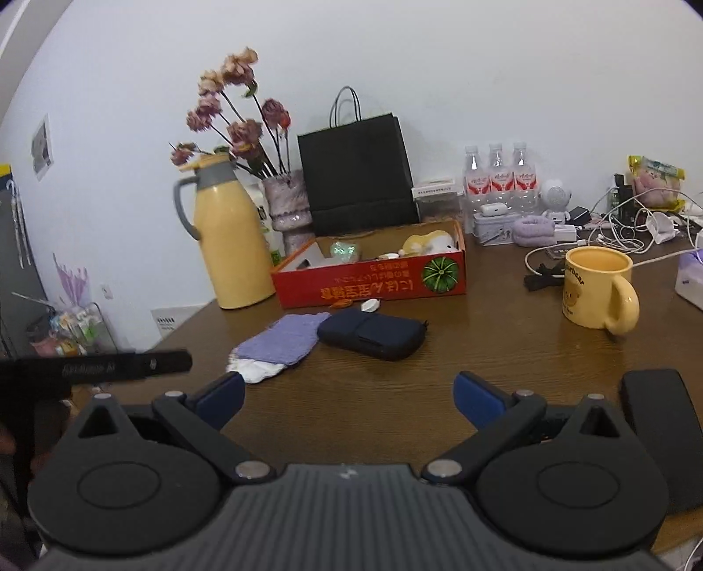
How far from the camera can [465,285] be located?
0.479 m

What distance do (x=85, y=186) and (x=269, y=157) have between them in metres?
1.149

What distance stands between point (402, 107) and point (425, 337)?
0.605 m

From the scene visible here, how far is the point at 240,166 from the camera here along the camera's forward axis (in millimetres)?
763

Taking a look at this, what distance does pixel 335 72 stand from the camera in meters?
0.712

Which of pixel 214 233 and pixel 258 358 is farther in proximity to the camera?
pixel 214 233

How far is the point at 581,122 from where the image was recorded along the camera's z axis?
585mm

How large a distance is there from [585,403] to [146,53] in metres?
1.445

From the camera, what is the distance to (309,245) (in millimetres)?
710

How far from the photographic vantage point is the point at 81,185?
3.776 feet

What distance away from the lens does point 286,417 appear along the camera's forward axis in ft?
1.041

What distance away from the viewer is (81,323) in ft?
4.205

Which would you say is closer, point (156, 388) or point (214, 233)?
point (156, 388)

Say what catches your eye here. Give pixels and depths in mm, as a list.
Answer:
- yellow mug (599,292): 299 mm

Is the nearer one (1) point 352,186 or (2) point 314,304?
(2) point 314,304

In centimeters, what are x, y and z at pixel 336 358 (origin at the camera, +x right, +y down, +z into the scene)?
(-1.8, 7.9, 40.1)

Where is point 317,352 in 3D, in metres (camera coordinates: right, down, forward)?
(-0.045, 0.075, 0.424)

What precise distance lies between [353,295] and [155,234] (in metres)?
1.003
